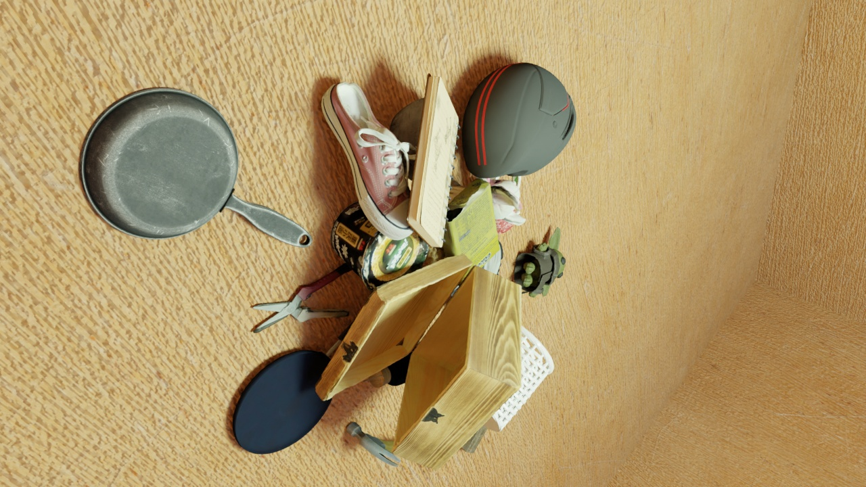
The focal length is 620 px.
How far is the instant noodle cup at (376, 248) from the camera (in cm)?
100.0
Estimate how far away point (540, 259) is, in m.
1.43
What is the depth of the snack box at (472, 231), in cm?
113.2
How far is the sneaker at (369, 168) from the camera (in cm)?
88.1
